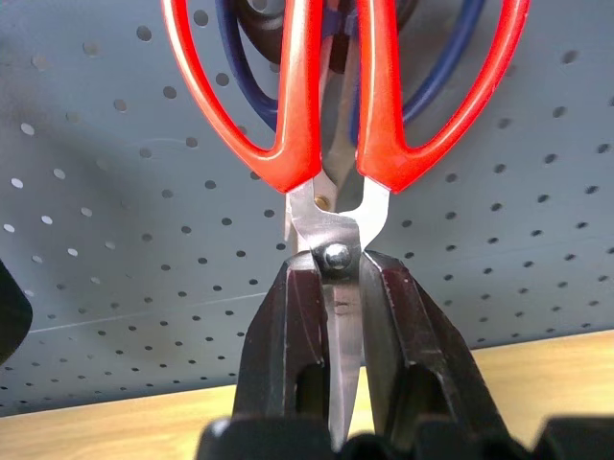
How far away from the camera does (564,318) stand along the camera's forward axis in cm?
29.5

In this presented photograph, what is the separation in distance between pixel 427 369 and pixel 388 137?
0.050 meters

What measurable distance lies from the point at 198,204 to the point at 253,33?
117 millimetres

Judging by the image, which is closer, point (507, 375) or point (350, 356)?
point (350, 356)

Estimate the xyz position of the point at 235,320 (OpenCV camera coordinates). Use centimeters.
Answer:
(-5.6, 7.0, 29.6)

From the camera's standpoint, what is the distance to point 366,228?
98 mm

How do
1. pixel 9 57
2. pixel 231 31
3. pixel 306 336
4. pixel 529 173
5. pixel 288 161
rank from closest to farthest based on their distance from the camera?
pixel 306 336 < pixel 288 161 < pixel 231 31 < pixel 9 57 < pixel 529 173

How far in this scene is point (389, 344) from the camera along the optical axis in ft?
0.233

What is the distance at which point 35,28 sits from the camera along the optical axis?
0.165 m

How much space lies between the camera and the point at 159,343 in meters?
0.315

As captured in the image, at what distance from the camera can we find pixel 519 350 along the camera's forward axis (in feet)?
0.888

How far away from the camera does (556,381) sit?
0.835 feet

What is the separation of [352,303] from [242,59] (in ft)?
0.316

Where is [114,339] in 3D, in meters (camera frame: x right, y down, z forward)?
(-0.161, 0.090, 0.313)

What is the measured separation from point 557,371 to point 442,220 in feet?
0.453

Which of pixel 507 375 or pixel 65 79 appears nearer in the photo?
pixel 65 79

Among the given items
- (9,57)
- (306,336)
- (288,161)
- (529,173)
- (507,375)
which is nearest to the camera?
(306,336)

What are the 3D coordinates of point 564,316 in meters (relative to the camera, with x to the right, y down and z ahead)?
(0.201, 0.067, 0.293)

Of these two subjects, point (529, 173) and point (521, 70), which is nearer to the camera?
point (521, 70)

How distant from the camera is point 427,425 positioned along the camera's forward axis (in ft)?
0.169

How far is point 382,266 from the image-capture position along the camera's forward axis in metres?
0.087

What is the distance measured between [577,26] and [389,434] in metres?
0.192

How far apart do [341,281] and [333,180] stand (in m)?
0.029
